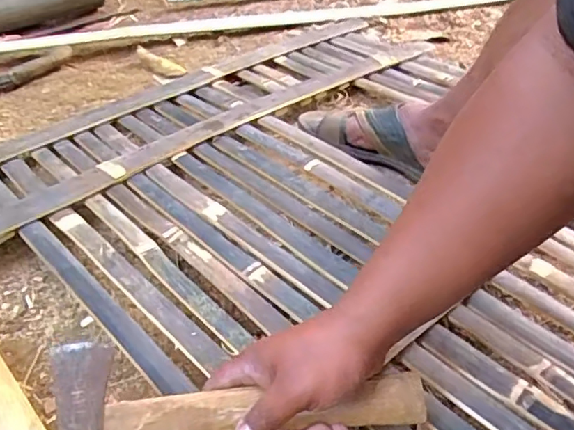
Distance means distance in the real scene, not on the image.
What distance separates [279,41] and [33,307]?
73.4 centimetres

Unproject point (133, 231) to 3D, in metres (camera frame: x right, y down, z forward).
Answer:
(-0.177, 0.019, 0.610)

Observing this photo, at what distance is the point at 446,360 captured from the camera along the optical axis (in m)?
0.49

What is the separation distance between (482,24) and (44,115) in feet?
3.04

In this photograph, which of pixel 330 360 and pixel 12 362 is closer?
pixel 330 360

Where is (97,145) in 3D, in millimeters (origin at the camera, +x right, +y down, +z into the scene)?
(-271, -99, 763)

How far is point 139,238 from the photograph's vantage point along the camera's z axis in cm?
60.0

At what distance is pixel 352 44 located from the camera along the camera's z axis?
43.80 inches

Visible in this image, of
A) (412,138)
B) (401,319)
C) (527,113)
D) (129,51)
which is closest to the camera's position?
(527,113)

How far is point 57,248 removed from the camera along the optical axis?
573mm

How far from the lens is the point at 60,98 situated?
89.0 cm

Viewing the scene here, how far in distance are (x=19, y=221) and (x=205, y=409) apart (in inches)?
14.07

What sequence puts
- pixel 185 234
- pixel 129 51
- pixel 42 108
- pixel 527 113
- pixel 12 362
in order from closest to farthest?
pixel 527 113, pixel 12 362, pixel 185 234, pixel 42 108, pixel 129 51

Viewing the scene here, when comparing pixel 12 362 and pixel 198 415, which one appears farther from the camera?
pixel 12 362

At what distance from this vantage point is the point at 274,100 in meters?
0.86

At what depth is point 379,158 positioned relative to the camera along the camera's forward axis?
2.633 feet

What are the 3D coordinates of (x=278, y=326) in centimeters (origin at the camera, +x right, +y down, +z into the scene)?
(-0.9, 10.8, 51.5)

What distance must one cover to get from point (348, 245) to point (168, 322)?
0.23m

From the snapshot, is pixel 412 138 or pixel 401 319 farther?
pixel 412 138

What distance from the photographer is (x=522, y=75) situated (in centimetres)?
34.1

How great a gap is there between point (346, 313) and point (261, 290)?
17.9 centimetres

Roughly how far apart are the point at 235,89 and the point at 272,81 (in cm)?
6.6

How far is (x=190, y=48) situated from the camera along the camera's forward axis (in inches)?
42.32
